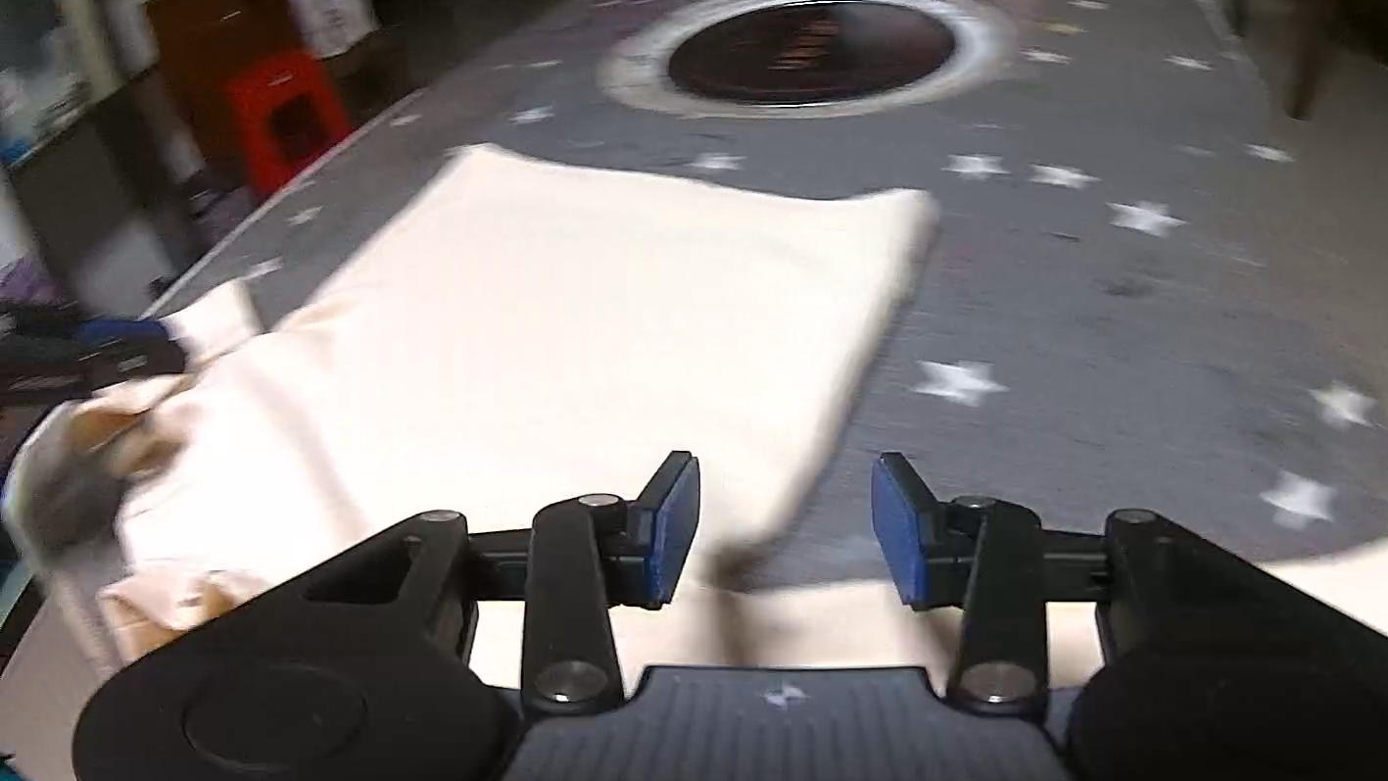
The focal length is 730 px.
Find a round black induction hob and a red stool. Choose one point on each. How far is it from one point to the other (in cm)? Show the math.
Round black induction hob: pixel (786, 54), depth ≈ 53.8 cm
Red stool: pixel (285, 102), depth ≈ 163.9 cm
Offset in the image plane ≈ 144.0 cm
Depth offset = 163.9 - 53.8 = 110.1 cm
Total distance = √(offset in the image plane² + depth offset²) = √(144.0² + 110.1²) = 181.3 cm
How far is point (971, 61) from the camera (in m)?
0.49
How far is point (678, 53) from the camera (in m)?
0.56
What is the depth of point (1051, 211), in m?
0.33
